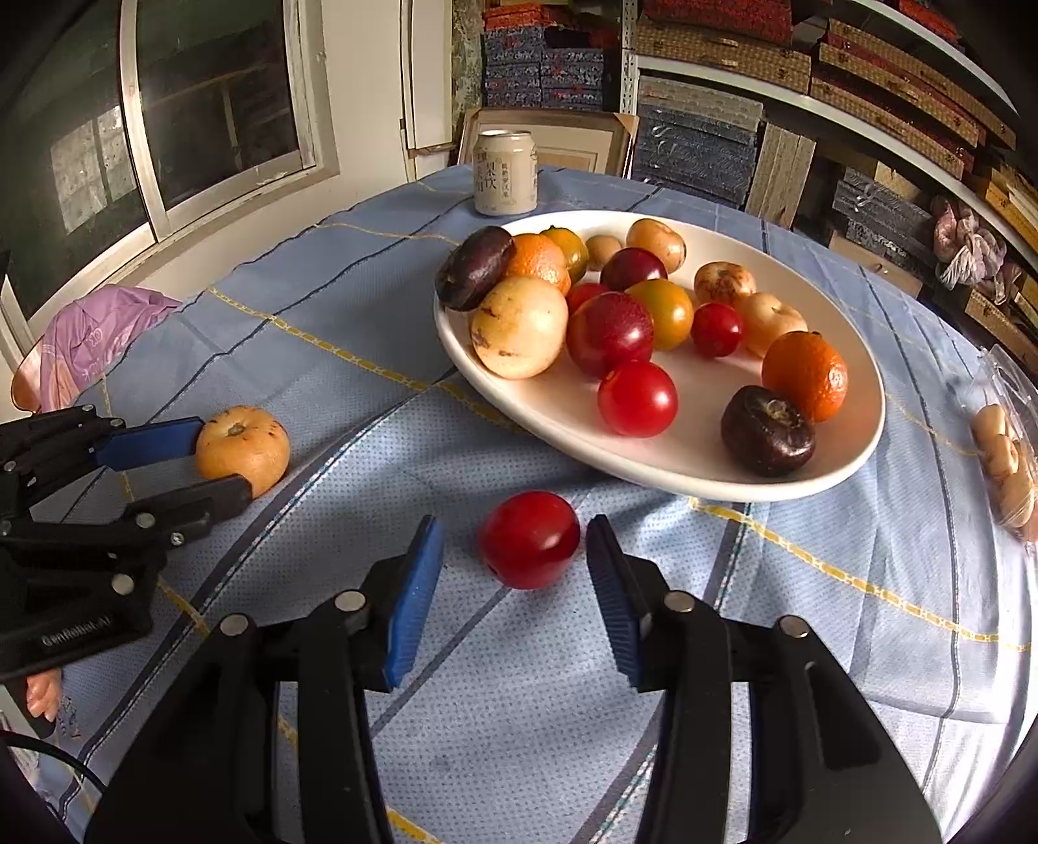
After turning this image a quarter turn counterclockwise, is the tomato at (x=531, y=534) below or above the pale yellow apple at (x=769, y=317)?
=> below
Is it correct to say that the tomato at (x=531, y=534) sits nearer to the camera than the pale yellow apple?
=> yes
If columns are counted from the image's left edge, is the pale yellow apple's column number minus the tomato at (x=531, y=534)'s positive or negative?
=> positive
